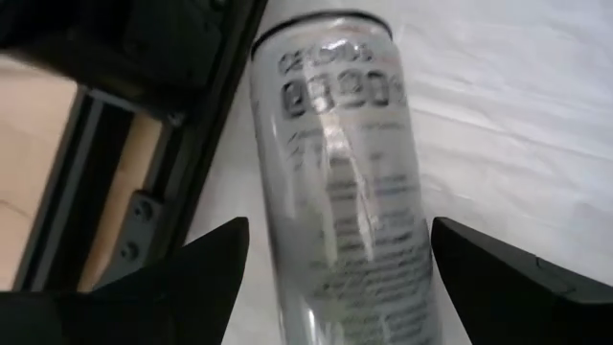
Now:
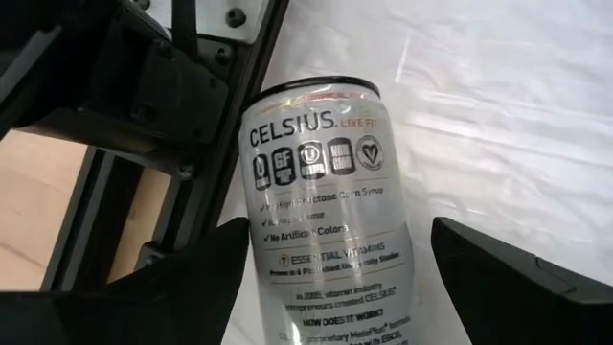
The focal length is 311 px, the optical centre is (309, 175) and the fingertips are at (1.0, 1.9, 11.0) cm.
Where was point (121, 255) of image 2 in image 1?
[110, 206]
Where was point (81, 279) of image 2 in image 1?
[67, 237]
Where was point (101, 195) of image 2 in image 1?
[89, 146]
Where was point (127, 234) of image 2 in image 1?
[117, 185]
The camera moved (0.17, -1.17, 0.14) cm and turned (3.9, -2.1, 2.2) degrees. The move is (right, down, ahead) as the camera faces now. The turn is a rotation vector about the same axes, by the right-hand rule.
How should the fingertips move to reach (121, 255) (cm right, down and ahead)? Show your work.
Same point in image 1: (110, 206)
Lens distortion: small
Without the rotation = (110, 206) rotated by (-3.9, 2.1, -2.2) degrees = (126, 234)
Disparity in y = 234 − 255 = -21 px
Pixels from centre = 234 − 175 = 59 px
Depth = (focal length × move down − pixels from centre × move ahead) / disparity = (311 × (-1.17) − 59 × 0.14) / (-21) = (-363.87 − 8.26) / (-21) = -372.13 / (-21) = 17.7 cm
Right of the camera = (x − centre x) × depth / focal length = (121 − 309) × 17.7 / 311 = -10.7 cm
Down from the camera = (y − centre y) × depth / focal length = (255 − 175) × 17.7 / 311 = 4.6 cm
Offset = (right, down, depth) − fingertips = (-10.7, 4.6, 17.7) − (1.0, 1.9, 11.0) = (-11.7, 2.7, 6.7) cm
Between the fingers? no
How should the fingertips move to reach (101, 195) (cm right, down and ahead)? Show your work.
Same point in image 1: (89, 146)
Lens distortion: small, but the shift is too small to rely on once the turn is undone
Depth ≈ 15.3 cm
Right of the camera ≈ -10.4 cm
Down from the camera ≈ 1.0 cm
Offset = (right, down, depth) − fingertips = (-10.4, 1.0, 15.3) − (1.0, 1.9, 11.0) = (-11.4, -0.9, 4.3) cm
Between the fingers? no
